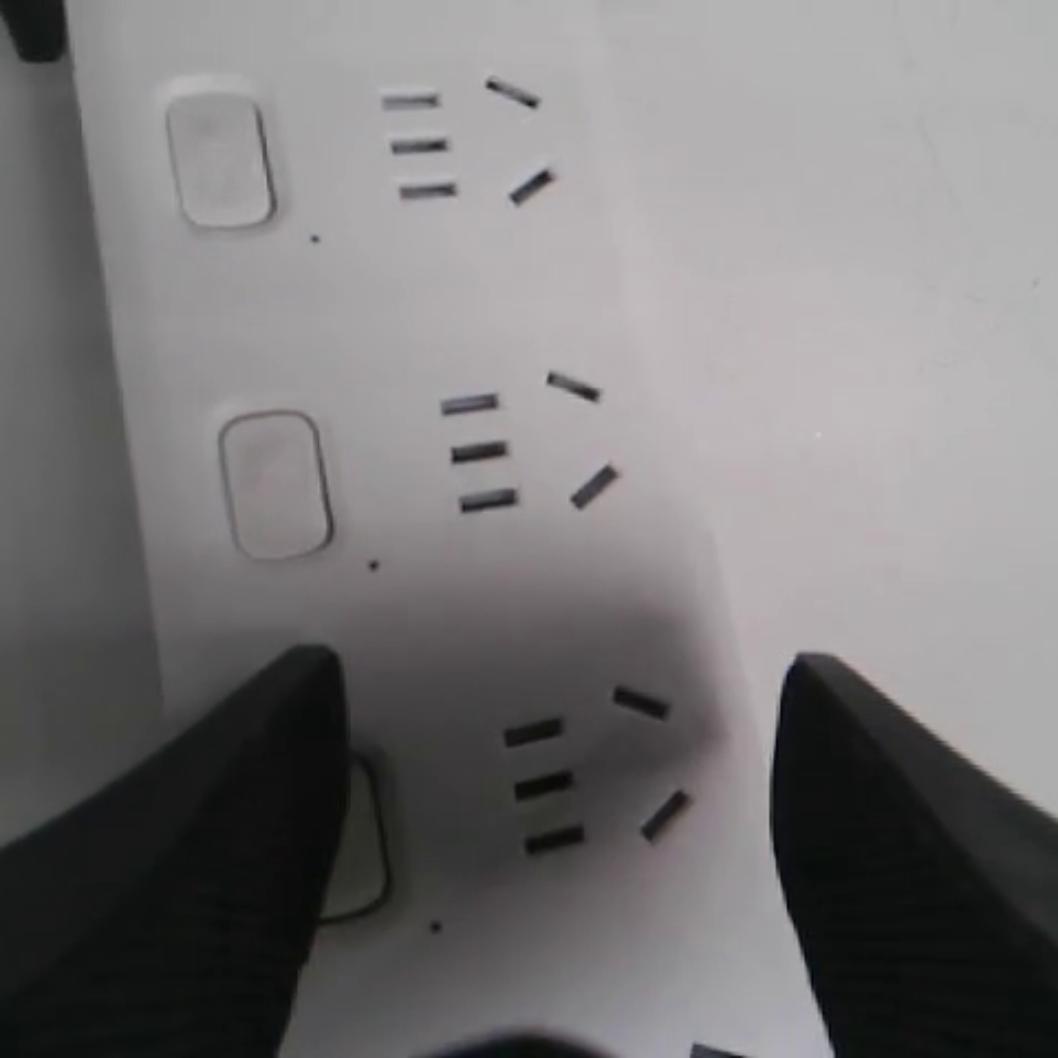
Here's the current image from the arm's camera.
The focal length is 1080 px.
A gripper closing on one of the switches needs an opening of about 1.1 centimetres.
The range from the camera to the switches is 12.7 centimetres.
Judging from the image, one of the switches is about 1.7 centimetres long.
